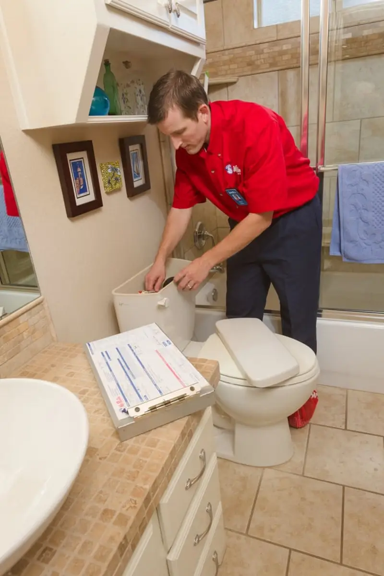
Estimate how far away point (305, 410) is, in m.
1.670
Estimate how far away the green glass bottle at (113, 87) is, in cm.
138.6
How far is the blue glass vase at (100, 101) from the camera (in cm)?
126.3
